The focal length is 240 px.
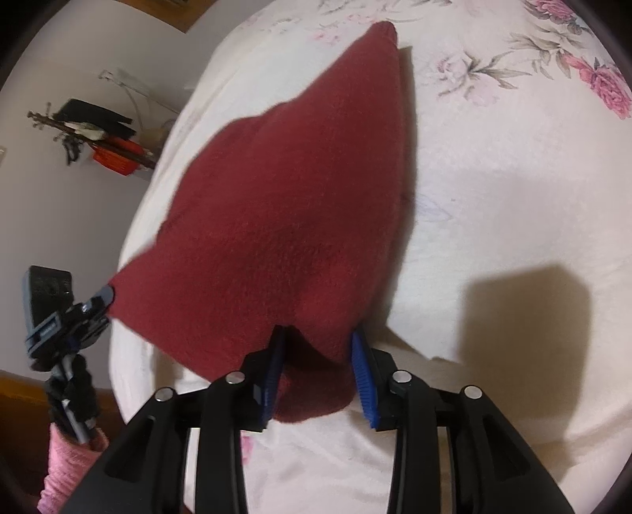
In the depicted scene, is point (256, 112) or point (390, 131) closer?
point (390, 131)

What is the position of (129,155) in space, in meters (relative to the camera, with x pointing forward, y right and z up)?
(1.374, -1.527, 0.934)

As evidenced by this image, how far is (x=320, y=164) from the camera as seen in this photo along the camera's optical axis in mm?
133

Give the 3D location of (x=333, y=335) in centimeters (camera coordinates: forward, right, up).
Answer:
(11.8, 0.8, -3.3)

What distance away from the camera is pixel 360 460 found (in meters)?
0.115

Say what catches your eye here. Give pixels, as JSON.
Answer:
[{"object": "pink sleeve", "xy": [68, 460]}]

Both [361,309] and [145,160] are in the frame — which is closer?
[361,309]

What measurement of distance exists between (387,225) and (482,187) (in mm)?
68

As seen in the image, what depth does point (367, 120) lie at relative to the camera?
0.448ft

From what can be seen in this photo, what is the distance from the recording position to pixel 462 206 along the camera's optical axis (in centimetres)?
12.2

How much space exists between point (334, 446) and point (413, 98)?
10.90 inches

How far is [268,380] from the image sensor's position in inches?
3.10

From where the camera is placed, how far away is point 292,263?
129mm

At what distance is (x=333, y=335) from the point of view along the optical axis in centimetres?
11.8

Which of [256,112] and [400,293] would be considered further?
[256,112]

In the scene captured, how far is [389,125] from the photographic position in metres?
0.140

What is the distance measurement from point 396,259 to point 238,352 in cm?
10.9

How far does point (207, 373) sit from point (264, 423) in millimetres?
102
